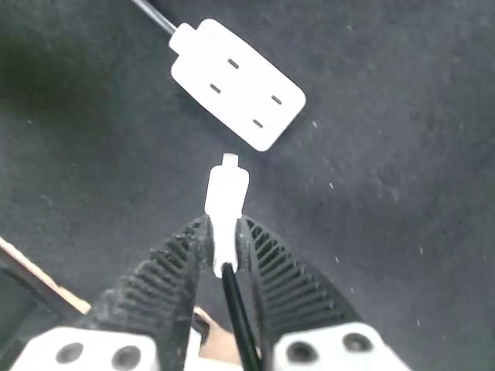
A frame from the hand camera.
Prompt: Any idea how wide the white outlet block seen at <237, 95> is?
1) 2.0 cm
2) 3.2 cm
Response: 2) 3.2 cm

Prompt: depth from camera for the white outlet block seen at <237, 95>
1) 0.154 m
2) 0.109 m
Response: 1) 0.154 m

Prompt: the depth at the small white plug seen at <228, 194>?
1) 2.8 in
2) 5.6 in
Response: 2) 5.6 in

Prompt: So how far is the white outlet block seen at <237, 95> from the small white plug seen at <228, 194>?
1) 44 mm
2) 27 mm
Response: 1) 44 mm

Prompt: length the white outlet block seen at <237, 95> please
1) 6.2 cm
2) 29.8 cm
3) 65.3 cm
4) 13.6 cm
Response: 1) 6.2 cm

